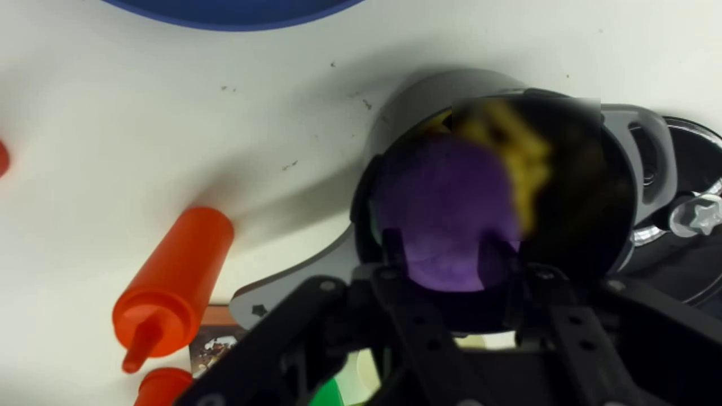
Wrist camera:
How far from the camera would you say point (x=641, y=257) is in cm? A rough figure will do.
26

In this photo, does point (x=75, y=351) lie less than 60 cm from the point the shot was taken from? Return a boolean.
true

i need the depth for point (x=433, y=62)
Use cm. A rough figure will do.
22

